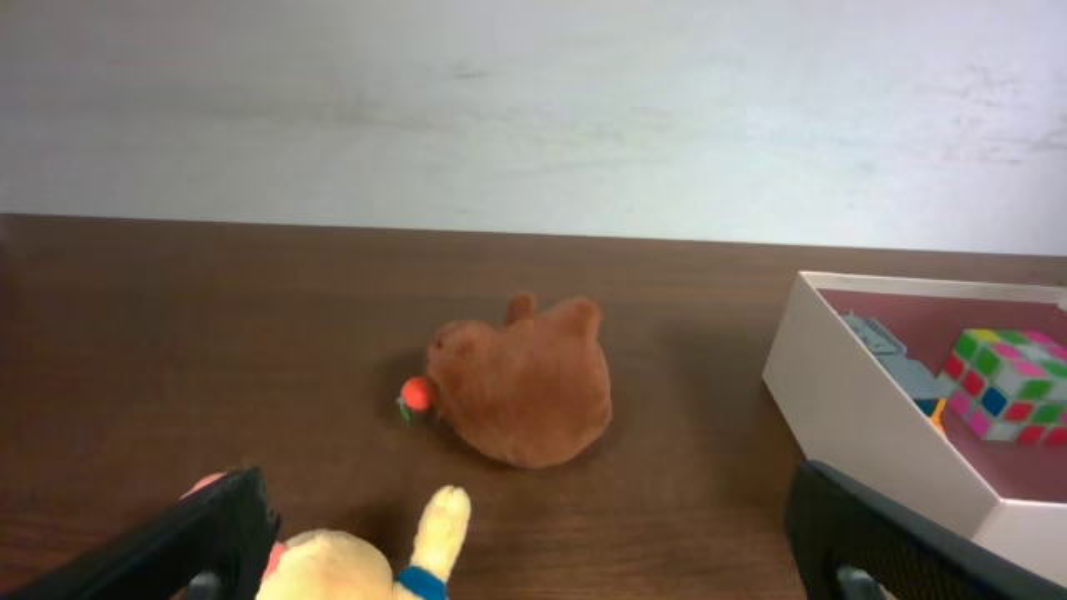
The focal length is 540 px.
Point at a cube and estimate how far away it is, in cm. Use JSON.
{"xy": [1006, 365], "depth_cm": 34.9}
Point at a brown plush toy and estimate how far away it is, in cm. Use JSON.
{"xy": [517, 389], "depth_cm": 29.8}
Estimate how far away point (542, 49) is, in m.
0.534
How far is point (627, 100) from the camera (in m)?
0.561
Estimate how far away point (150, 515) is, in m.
0.279
